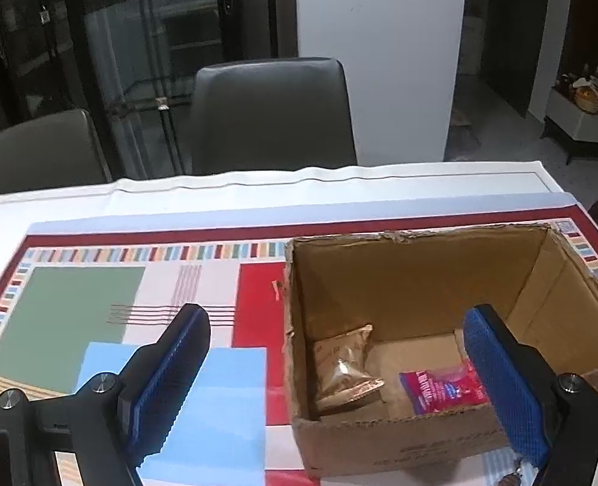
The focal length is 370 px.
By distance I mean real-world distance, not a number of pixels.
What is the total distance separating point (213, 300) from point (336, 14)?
1.062m

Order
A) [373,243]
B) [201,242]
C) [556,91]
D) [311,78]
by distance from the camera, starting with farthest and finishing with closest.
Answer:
1. [556,91]
2. [311,78]
3. [201,242]
4. [373,243]

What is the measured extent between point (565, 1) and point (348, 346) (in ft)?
8.508

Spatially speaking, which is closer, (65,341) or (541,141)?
(65,341)

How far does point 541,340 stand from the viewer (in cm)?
28.9

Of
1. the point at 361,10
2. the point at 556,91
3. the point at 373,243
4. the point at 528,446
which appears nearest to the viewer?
the point at 528,446

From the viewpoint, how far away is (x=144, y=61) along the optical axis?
1.276m

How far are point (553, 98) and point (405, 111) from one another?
1449 mm

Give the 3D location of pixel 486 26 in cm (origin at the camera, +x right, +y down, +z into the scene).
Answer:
(170.6, -198.9, 265.5)

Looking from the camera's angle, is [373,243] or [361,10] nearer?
[373,243]

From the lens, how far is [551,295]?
27.3 centimetres

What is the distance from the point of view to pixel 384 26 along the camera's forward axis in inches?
42.55

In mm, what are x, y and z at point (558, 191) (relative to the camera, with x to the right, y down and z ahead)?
(462, -84, 536)

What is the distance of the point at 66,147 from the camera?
689 mm

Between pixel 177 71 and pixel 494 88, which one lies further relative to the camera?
pixel 494 88

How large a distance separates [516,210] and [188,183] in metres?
0.553

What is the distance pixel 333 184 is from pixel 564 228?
386 millimetres

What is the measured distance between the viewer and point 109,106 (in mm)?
1420

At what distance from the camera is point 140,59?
4.164 feet

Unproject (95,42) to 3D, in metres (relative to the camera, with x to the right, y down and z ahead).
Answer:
(-0.876, -0.798, 1.198)

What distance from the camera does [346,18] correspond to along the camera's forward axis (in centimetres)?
106.6

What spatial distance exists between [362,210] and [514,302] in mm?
266

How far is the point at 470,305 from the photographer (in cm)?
33.5
